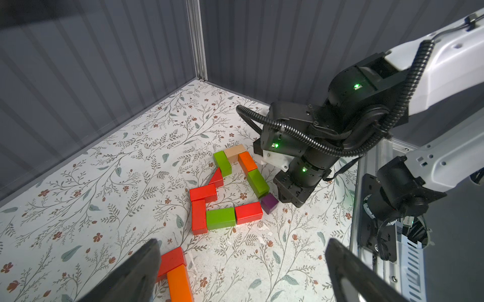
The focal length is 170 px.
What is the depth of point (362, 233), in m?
0.369
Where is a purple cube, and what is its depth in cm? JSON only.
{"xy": [269, 202], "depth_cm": 39.1}
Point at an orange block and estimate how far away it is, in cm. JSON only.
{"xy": [179, 280], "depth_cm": 28.5}
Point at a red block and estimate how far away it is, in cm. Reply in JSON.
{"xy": [249, 213], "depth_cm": 36.7}
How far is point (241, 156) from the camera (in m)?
0.466
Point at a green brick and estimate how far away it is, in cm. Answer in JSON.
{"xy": [220, 218], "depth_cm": 35.5}
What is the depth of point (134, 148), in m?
0.499
